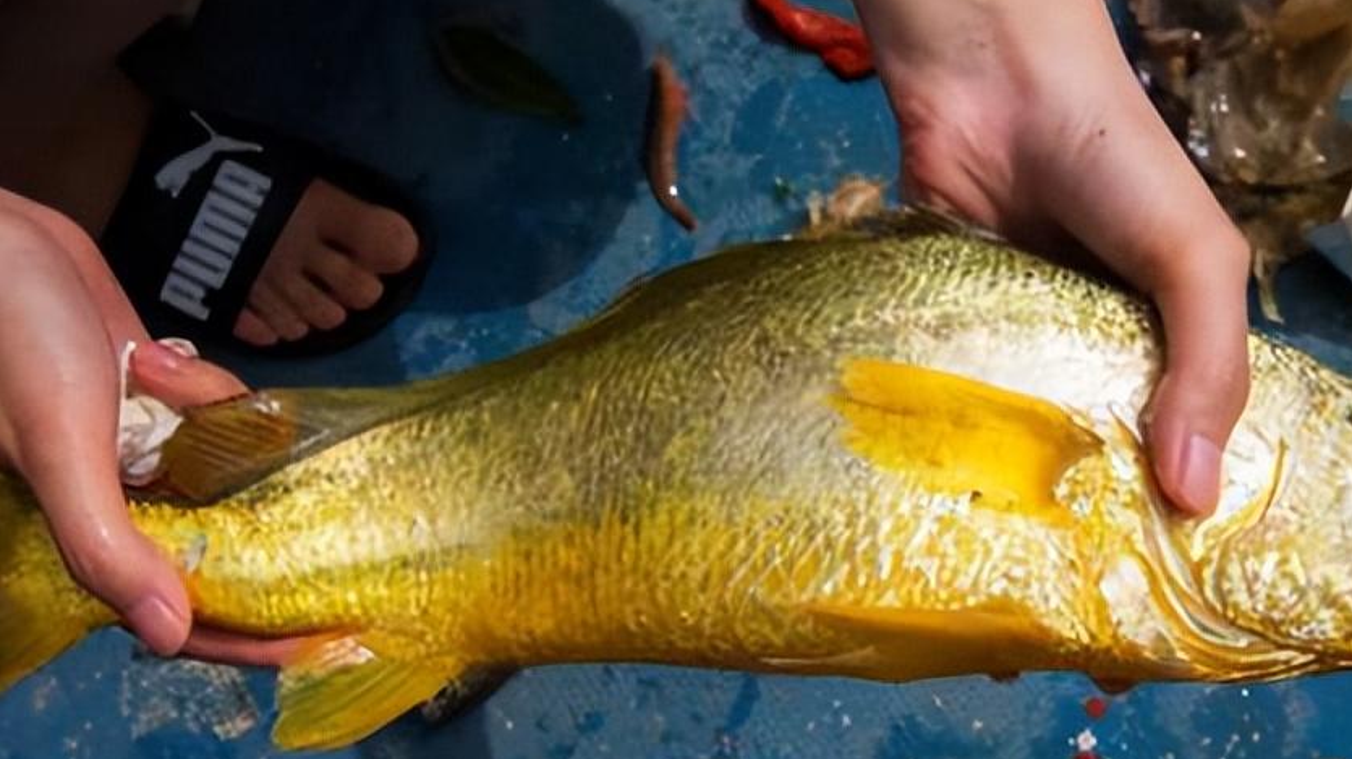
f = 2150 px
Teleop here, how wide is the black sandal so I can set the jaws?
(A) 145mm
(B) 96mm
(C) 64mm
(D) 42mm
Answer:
(B)
